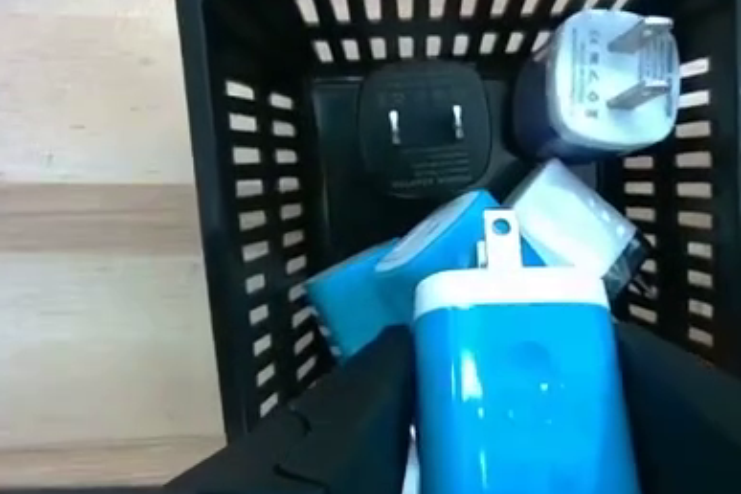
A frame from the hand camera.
Suppose the black plug located at 422,129 got nudged directly away from the white block located at 575,226. Would it move to the left or right in the image?

left

If a zoomed-in crop is centered on the black plug located at 422,129 and I want it on the white plug located at 602,75 instead, which way do I slide the crop, left or right?

right

Cutting a taut straight cable from the camera to each object, which object, the white plug located at 602,75 or the blue charger, gets the longer cable?

the white plug

Suppose the black basket located at 240,200 gets flicked horizontally so it leaves the picture as soon as possible. Does it go right or left?

left

